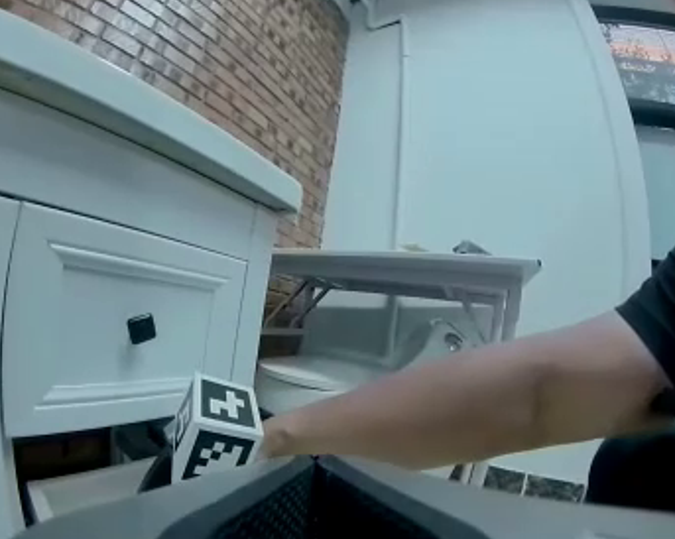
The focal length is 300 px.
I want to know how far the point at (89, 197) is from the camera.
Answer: 9.2 inches.
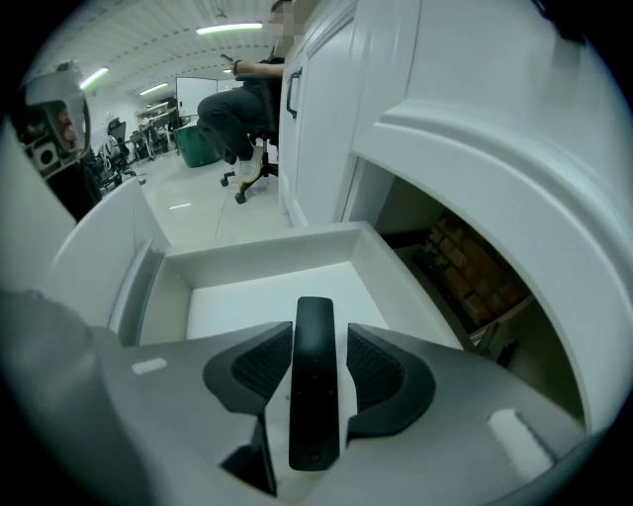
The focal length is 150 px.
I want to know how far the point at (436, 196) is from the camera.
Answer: 2.5 inches.
